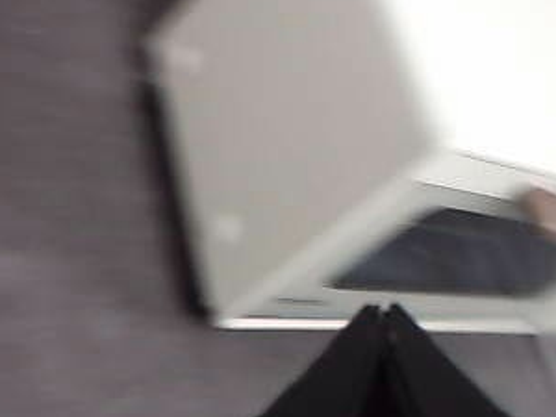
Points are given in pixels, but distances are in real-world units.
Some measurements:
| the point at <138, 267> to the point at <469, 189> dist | 19.7 cm |
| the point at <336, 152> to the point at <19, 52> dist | 23.6 cm |
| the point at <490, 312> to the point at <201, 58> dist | 27.8 cm |
